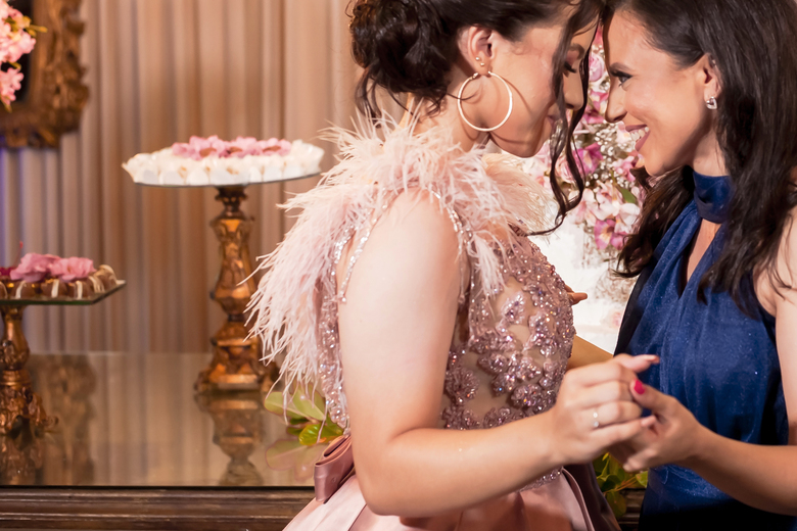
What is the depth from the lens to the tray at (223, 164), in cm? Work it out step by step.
Edges: (125, 162), (320, 161)
Real size parallel to the image plane ~ 32.9 cm
Size in the image = sqrt((320 - 125)**2 + (162 - 161)**2) = 195 px
Focal length ~ 1700 px
Depth = focal length * real size / size in the image = 1700 * 32.9 / 195 = 286.8 cm
